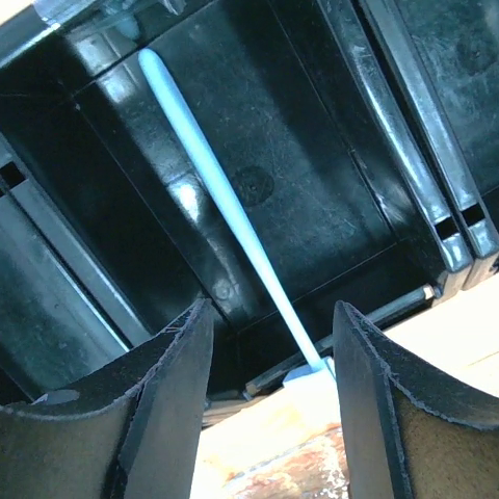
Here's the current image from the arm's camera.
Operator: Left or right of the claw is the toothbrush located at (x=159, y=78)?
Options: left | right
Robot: left
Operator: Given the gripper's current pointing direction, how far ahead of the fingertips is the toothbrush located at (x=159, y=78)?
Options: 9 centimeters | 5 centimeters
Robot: 9 centimeters
